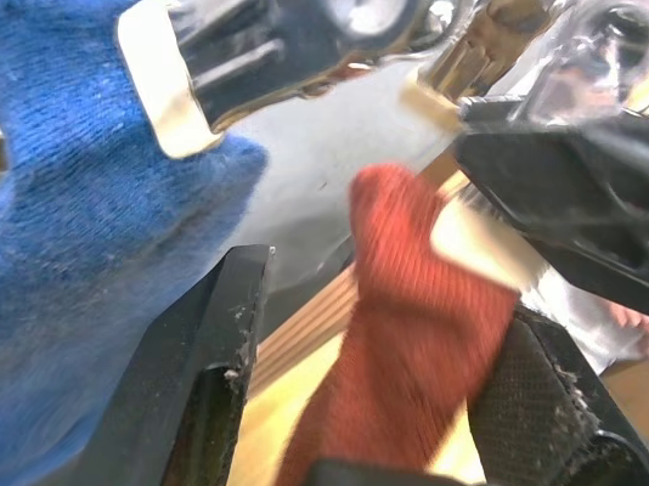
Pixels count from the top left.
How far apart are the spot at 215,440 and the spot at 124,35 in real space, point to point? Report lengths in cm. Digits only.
6.2

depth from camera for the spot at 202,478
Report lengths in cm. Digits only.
6.8

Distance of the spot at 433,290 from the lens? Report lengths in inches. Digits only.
3.0

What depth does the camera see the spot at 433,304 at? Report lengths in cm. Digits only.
7.5

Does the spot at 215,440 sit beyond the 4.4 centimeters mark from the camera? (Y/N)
Y

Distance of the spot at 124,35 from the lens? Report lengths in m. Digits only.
0.075

